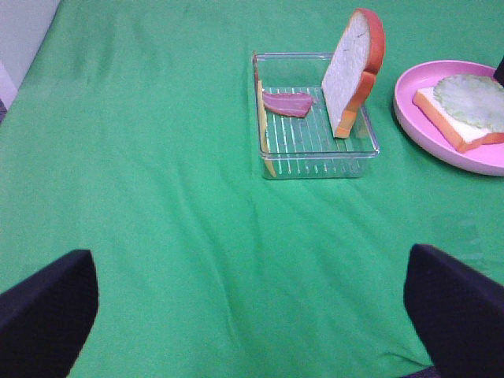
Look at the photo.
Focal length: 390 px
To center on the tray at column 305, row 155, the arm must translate right.
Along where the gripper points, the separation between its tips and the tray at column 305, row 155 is 11.9 inches.
